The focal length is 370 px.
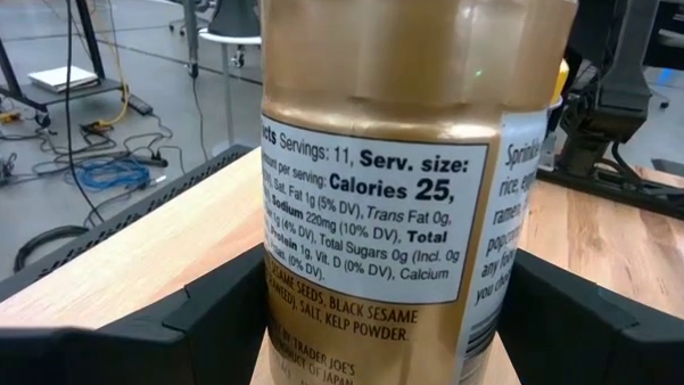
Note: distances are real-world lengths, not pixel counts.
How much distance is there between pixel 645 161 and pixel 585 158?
260.7cm

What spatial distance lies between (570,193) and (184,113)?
8.198 feet

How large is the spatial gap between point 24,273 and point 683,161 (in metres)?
3.531

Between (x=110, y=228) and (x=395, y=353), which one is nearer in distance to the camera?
(x=395, y=353)

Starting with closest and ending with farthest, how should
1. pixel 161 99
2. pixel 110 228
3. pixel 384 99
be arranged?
pixel 384 99 < pixel 110 228 < pixel 161 99

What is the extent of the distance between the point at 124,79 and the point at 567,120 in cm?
330.0

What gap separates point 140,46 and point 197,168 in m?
3.683

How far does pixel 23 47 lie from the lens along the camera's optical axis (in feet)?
10.317

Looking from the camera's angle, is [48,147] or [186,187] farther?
[48,147]

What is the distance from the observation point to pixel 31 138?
204.6cm

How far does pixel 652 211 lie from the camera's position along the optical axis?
537 millimetres

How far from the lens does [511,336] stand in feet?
0.286

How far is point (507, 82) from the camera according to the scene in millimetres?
52

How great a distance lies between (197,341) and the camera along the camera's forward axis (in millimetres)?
61

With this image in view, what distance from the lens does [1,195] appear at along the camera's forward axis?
1610mm

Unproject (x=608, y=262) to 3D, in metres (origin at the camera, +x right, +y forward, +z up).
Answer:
(0.317, 0.429, -0.083)

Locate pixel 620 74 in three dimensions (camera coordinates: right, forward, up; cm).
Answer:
(38.2, 49.5, 16.1)

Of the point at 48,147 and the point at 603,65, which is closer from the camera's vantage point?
the point at 603,65

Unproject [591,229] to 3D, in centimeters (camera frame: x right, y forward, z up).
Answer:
(33.5, 48.7, -5.0)

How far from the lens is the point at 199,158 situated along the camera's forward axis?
202.1 centimetres

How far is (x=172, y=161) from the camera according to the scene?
6.489 feet

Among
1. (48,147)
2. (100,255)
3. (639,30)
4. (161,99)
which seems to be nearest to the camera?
(100,255)

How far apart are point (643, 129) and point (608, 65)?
3.384m
